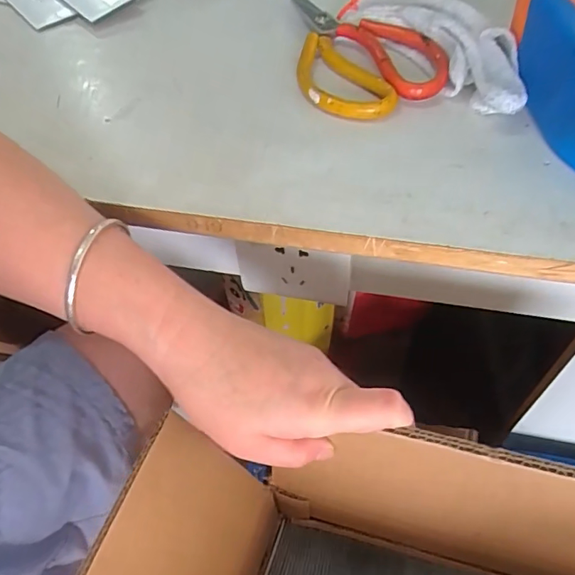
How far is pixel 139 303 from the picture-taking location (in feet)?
0.776

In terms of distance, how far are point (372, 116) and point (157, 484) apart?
252 millimetres

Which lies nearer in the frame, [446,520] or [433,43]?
[446,520]

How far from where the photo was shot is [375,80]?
327mm

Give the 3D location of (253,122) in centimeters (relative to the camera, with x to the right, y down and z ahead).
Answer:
(-2.2, -10.9, 32.9)

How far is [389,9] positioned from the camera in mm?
357

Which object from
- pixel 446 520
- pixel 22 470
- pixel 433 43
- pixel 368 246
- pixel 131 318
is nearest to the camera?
pixel 131 318

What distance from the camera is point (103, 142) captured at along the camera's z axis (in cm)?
34.8

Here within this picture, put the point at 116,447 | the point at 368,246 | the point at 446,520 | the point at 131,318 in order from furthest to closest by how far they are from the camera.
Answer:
the point at 116,447 → the point at 446,520 → the point at 368,246 → the point at 131,318

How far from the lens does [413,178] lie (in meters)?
0.278

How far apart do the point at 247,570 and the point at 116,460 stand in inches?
6.17

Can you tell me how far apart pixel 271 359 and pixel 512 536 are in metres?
0.188

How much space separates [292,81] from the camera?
0.348 m

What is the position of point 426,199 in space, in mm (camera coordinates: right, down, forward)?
(76, -48, 268)

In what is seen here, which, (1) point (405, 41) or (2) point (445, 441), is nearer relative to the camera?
(2) point (445, 441)

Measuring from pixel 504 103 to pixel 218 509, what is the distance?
0.296m

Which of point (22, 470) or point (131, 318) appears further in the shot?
point (22, 470)

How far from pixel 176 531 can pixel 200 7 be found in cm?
42.4

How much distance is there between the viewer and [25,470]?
37.4 cm

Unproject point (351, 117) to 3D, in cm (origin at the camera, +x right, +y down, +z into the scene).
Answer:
(4.2, -10.9, 31.9)

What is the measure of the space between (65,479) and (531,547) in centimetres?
34.2

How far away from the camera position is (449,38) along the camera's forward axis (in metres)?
0.325

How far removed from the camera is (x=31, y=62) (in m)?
0.403
